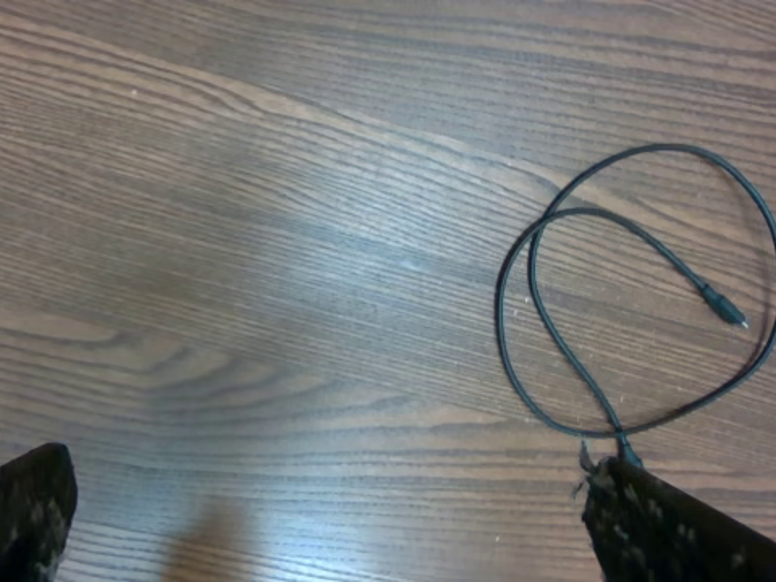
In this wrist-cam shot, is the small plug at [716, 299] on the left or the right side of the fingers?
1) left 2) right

2

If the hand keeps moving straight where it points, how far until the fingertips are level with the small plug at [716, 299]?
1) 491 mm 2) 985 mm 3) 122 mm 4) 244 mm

4

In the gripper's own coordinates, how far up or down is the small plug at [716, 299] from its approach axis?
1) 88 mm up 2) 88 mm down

2

